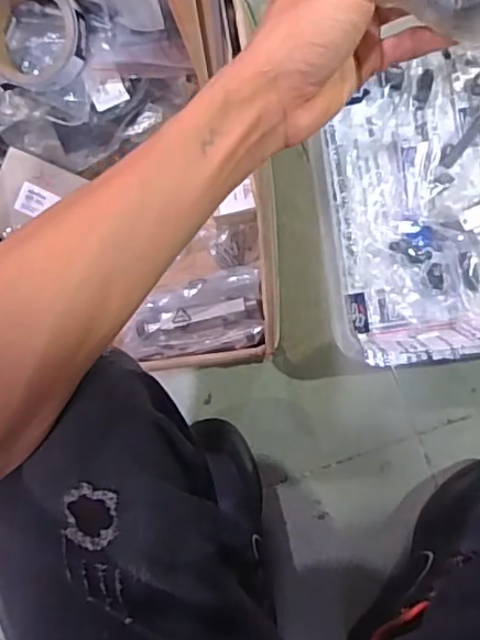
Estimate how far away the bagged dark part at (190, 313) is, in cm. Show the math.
Opposite edges: (117, 338), (262, 310)
True size: about 15.7 cm
Apparent size = sqrt((262 - 117)^2 + (338 - 310)^2) = 148 px
Focal length: about 620 px
Depth = focal length * true size / apparent size = 620 * 15.7 / 148 = 65.8 cm
